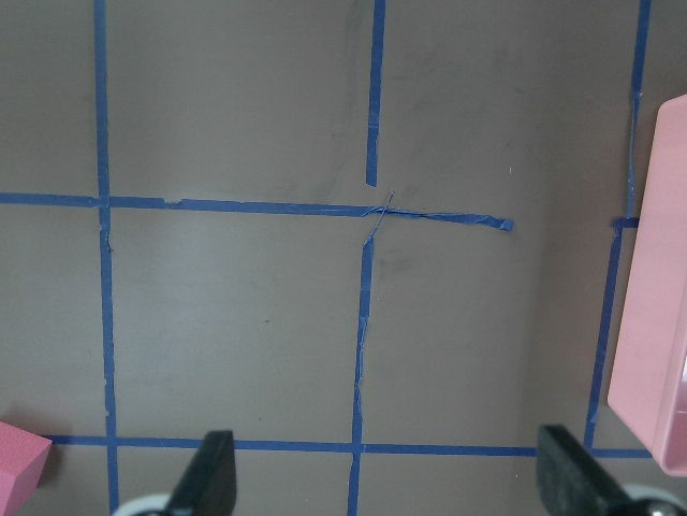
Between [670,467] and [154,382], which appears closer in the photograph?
[670,467]

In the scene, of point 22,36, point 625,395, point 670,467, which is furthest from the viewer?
point 625,395

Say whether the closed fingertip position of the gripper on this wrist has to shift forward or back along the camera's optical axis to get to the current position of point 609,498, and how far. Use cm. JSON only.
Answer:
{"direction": "back", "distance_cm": 5.1}

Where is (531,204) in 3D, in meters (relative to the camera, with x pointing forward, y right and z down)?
(0.462, 0.173, -0.051)

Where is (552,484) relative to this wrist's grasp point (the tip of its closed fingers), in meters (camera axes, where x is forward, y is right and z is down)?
(-0.026, 0.044, 0.003)

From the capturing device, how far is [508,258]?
1.544 ft

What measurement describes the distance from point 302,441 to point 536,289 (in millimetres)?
274

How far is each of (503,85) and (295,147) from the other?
0.634ft

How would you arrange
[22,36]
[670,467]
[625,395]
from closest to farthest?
[670,467] < [22,36] < [625,395]

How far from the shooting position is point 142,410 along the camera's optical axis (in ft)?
1.61

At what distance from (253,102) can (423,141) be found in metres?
0.15

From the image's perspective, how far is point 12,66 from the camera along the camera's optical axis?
0.43 m

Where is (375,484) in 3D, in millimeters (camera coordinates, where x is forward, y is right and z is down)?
(510, 31, 230)

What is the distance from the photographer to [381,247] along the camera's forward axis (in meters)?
0.47

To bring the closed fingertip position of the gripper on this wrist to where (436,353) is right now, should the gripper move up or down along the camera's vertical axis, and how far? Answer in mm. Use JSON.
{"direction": "down", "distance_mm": 33}

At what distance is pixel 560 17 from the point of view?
43.3 cm

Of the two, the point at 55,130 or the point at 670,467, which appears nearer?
the point at 670,467

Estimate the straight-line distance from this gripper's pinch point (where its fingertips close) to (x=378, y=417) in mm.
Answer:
352

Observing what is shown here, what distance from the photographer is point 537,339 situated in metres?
0.49

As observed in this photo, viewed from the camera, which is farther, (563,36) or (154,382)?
(154,382)

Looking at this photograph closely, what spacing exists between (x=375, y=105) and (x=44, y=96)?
290 mm

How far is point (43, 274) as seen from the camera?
18.25 inches

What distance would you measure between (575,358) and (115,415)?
45.7cm

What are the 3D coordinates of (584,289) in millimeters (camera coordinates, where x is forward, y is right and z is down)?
(478, 230, 29)

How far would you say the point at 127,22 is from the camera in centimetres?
42.6

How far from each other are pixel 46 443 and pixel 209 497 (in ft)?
1.51

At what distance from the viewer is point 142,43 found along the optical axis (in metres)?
0.43
